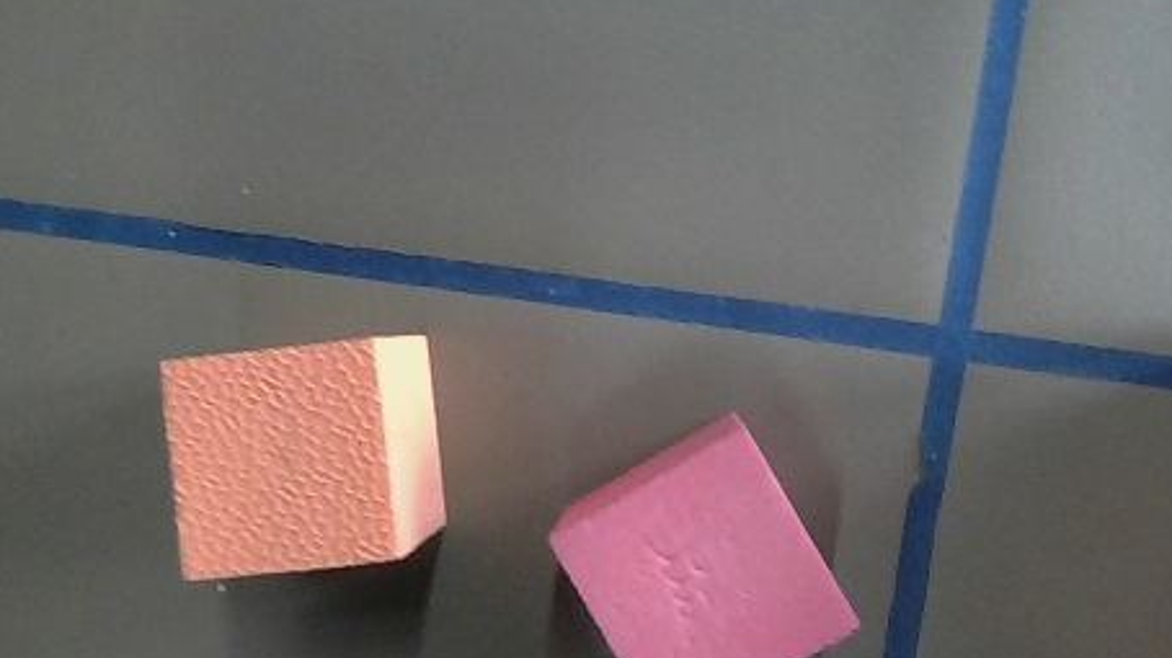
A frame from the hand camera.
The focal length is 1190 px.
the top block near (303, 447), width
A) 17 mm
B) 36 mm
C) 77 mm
C
